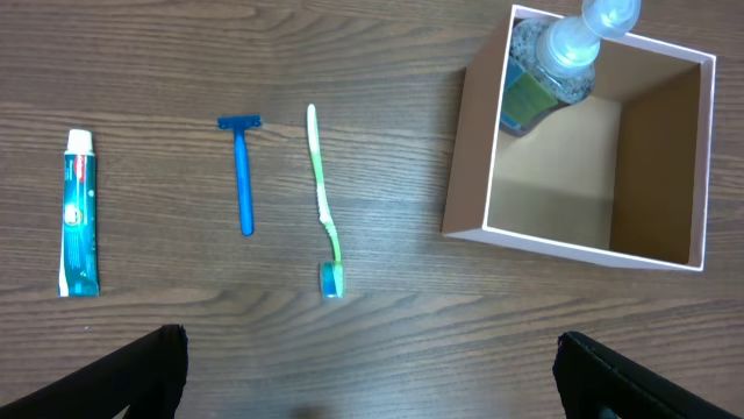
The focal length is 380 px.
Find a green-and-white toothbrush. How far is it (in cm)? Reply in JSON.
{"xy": [331, 268], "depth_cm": 35.3}
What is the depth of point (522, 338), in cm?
37.8
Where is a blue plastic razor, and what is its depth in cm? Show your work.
Pixel: (241, 122)
Endpoints: (239, 115), (239, 217)
Size in pixels = 217 - 115 = 102 px
Actual size: about 9.7 cm
Distance = focal length * actual size / size in pixels = 380 * 9.7 / 102 = 36.1 cm
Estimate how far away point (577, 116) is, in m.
0.413
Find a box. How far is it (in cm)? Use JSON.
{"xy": [585, 191], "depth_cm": 40.5}
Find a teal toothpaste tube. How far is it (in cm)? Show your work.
Pixel: (78, 263)
Endpoints: (78, 129), (78, 296)
Size in pixels = 296 - 129 = 167 px
Actual size: about 14.6 cm
Distance = focal length * actual size / size in pixels = 380 * 14.6 / 167 = 33.2 cm
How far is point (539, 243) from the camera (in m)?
0.295
